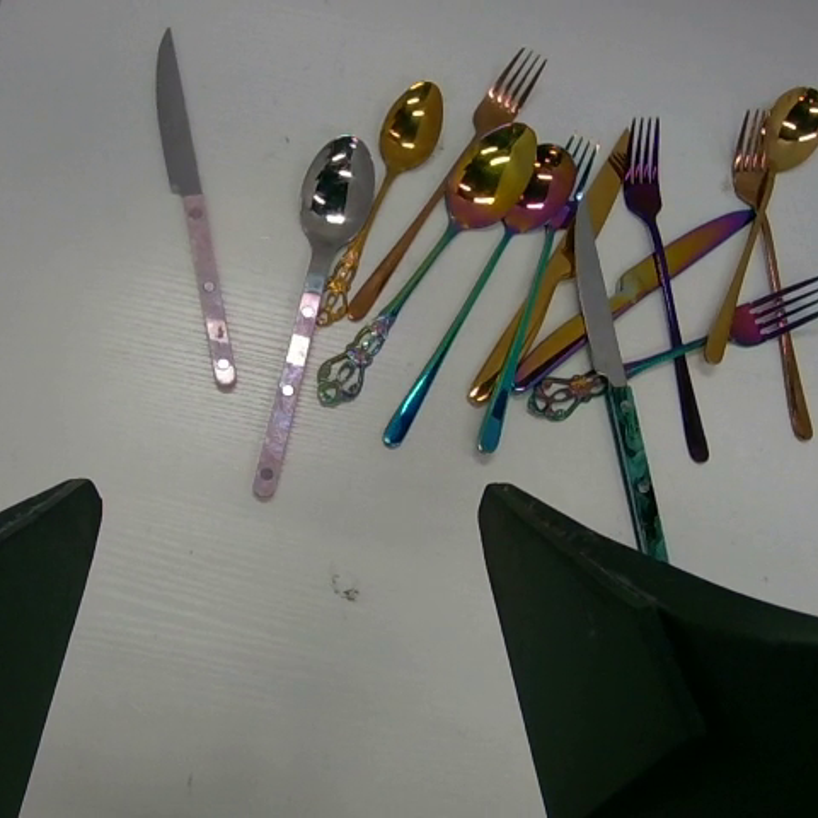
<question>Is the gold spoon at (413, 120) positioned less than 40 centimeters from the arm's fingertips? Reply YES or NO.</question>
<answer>YES.</answer>
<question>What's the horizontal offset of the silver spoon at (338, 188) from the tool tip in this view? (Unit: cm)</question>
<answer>1.8 centimeters right.</answer>
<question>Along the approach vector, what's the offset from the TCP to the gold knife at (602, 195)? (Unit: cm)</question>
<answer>28.7 centimeters.</answer>
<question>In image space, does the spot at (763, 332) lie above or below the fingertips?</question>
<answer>Above.</answer>
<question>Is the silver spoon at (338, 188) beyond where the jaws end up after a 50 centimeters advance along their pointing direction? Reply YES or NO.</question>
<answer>NO.</answer>
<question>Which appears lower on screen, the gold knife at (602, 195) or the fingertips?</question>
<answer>The fingertips.</answer>
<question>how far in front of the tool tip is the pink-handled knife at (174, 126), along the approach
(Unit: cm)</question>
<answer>30.2 centimeters.</answer>
